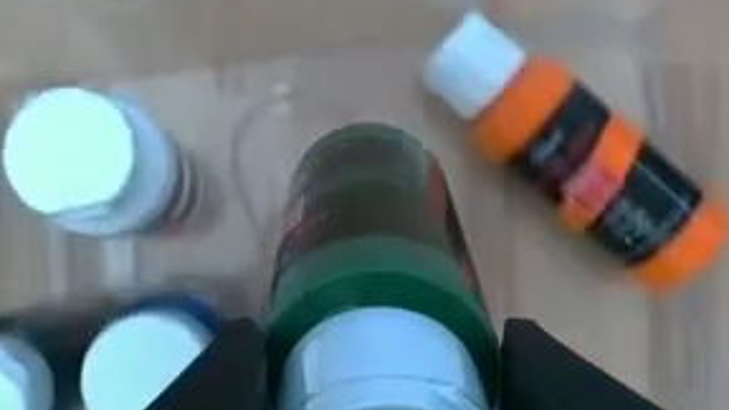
To drag the white cap at (479, 59) toward the middle of the image, which side of it do you hold, left or right?
left
To slide the white cap at (479, 59) to the nearest side edge of the photo, which way should it move, left or right?
right
